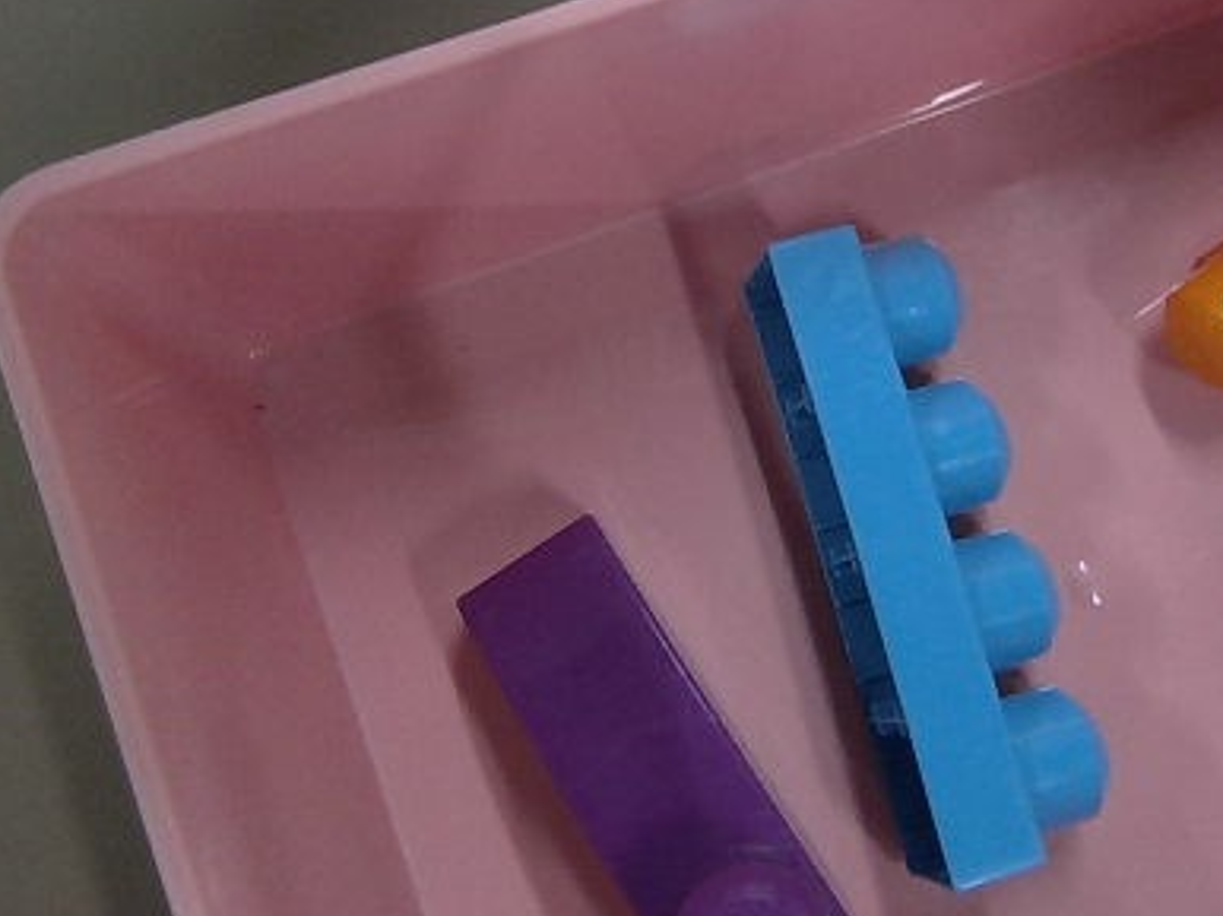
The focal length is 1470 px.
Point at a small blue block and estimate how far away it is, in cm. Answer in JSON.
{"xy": [990, 771], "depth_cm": 27.9}
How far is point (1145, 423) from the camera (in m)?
0.331
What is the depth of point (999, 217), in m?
0.338
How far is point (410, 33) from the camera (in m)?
0.337
